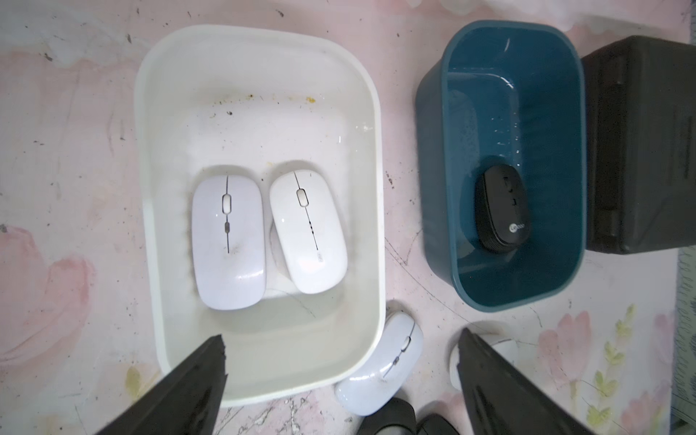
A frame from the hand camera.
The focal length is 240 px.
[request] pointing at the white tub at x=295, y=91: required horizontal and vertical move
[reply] Left 4.4 centimeters, up 7.9 centimeters
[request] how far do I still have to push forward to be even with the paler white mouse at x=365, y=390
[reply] 8.2 centimeters
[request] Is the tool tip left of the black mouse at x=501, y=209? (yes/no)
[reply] Yes
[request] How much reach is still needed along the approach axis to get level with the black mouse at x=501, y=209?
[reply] 17.8 centimeters
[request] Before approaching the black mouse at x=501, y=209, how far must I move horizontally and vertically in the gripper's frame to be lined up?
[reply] Right 17.5 centimeters, down 3.1 centimeters
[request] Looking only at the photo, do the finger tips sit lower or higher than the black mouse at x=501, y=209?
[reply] Lower
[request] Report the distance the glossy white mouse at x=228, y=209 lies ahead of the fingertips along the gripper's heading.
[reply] 11.9 centimeters
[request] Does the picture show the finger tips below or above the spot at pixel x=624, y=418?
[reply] Above
